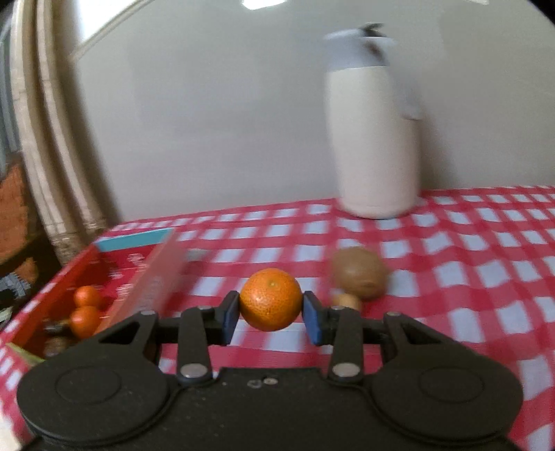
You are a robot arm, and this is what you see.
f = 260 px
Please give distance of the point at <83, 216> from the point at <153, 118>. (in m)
Roughly 0.359 m in a straight line.
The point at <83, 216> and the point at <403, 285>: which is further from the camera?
That would be the point at <83, 216>.
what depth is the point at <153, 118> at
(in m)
That's 0.492 m.
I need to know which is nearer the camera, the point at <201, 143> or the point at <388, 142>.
Should be the point at <388, 142>.
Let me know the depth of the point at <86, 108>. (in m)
Depth: 0.517 m.
